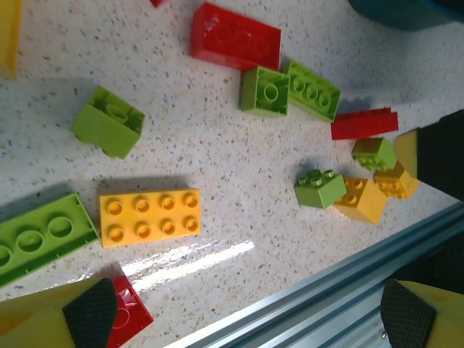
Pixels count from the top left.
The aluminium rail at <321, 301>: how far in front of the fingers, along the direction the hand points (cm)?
16.2 cm
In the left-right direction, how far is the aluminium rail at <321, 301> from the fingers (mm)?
right 78 mm
